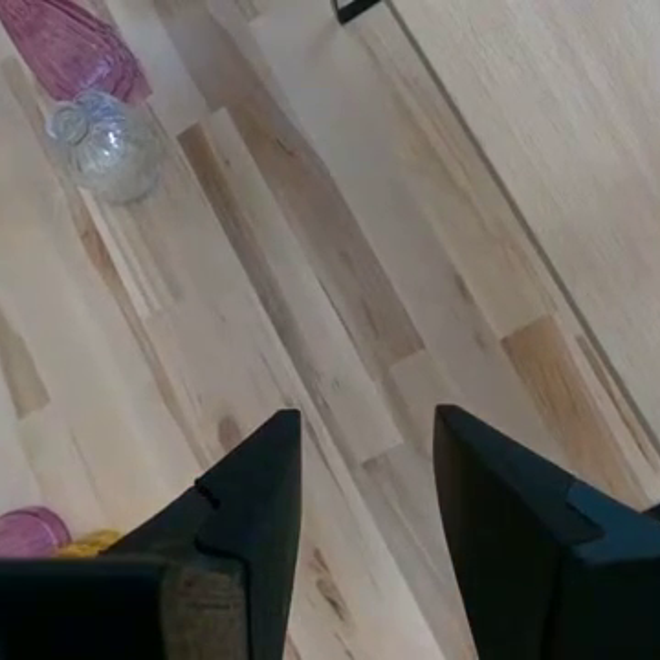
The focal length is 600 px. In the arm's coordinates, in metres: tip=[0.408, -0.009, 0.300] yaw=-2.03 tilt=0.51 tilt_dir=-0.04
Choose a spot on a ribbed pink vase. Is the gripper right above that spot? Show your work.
Ribbed pink vase: pixel (74, 52)
Where the gripper would land: (428, 403)
Gap right in the image ≈ -0.239 m
Gap up in the image ≈ 0.247 m
Image right, in the arm's axes = (cos(yaw), sin(yaw)) = (cos(-2.03), sin(-2.03)) = (-0.443, -0.896)
Image up, in the arm's axes = (-sin(yaw), cos(yaw)) = (0.896, -0.443)
Move = gap right × image right + gap up × image up = -0.239 × (-0.443, -0.896) + 0.247 × (0.896, -0.443) = (0.327, 0.105) m
Target = tip + move = (0.408, -0.009) + (0.327, 0.105) = (0.735, 0.096) m
Distance to move = √(0.327² + 0.105²) = 0.343 m
Lined up (within 0.02 m)? 0.343 ≥ 0.02, so no
